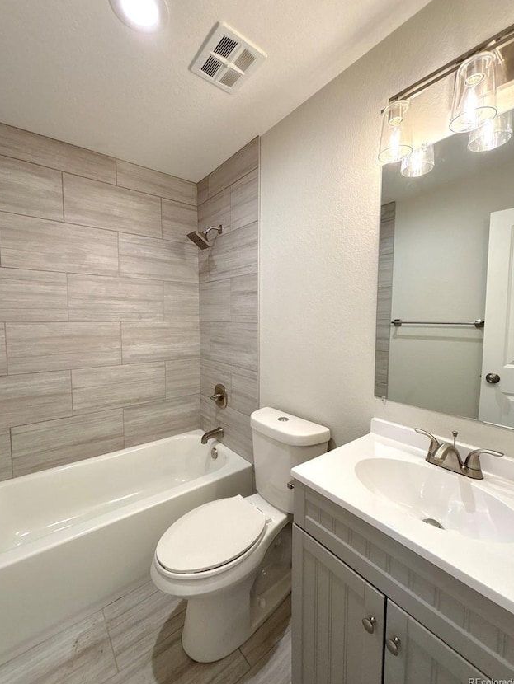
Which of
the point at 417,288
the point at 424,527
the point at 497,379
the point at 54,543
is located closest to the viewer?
the point at 424,527

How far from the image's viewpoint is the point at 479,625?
0.56m

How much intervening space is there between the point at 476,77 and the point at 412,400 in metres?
1.02

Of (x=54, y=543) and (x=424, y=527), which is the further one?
(x=54, y=543)

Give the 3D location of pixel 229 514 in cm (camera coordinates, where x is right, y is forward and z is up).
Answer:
(-13, 134, -82)

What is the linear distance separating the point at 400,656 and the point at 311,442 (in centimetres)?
67

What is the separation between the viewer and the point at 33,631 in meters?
1.23

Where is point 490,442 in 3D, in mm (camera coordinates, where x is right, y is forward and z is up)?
(732, 886, -316)

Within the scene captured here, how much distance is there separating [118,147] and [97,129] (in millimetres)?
174

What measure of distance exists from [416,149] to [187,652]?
7.23 feet

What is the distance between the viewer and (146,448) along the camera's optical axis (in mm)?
2139

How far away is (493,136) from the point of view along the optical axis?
2.77ft

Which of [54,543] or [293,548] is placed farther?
[54,543]

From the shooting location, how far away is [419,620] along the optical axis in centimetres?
65

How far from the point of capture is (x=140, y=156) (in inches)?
75.0

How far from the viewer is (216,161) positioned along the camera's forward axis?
77.7 inches

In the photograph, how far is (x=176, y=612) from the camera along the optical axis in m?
1.40

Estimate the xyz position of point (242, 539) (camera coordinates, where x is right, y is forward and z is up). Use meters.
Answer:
(-0.06, 1.19, -0.83)

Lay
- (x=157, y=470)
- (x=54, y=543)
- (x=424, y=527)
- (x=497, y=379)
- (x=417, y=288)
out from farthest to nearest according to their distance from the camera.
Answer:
(x=157, y=470) > (x=54, y=543) > (x=417, y=288) > (x=497, y=379) > (x=424, y=527)

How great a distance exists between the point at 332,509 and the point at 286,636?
0.98 m

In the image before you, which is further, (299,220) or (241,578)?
(299,220)

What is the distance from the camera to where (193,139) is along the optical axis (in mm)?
1709

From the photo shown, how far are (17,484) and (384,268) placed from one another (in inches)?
90.9
